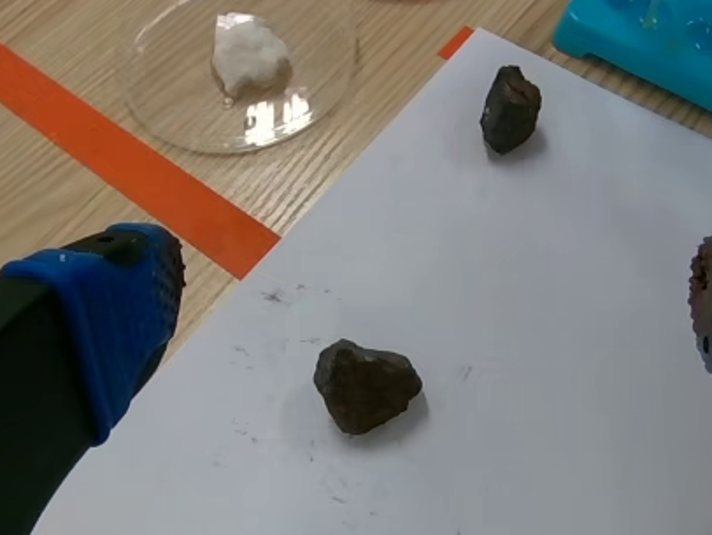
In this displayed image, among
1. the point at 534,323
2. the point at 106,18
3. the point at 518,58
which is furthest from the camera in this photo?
the point at 106,18

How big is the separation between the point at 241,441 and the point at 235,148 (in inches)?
4.14

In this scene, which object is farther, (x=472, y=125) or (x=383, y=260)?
(x=472, y=125)

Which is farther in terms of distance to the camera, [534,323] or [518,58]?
[518,58]

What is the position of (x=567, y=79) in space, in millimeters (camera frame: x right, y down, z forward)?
(78, -69, 250)

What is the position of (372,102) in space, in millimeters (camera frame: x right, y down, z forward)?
(6, -61, 252)

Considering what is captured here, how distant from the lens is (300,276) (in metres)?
0.220

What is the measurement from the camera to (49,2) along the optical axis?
11.49 inches

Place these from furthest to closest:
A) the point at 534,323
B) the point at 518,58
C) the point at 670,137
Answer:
the point at 518,58 > the point at 670,137 > the point at 534,323

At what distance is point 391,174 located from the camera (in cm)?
23.6

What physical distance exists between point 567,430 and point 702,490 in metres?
0.037

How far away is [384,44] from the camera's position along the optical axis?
265 mm

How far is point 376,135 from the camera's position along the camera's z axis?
0.244 m

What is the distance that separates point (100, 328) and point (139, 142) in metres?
0.173

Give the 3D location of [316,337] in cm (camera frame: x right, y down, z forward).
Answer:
(-1.2, 2.1, 20.9)

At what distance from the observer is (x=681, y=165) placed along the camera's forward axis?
228 millimetres

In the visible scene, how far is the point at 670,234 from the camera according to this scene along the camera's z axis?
0.217 m

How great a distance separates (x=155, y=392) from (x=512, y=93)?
0.145 metres

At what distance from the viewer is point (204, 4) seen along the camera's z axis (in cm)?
28.4

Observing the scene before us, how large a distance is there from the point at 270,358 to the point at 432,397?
1.93 inches

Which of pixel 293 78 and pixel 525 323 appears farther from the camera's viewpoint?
pixel 293 78

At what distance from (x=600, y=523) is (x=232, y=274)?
13.0cm

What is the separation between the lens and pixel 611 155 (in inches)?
9.16
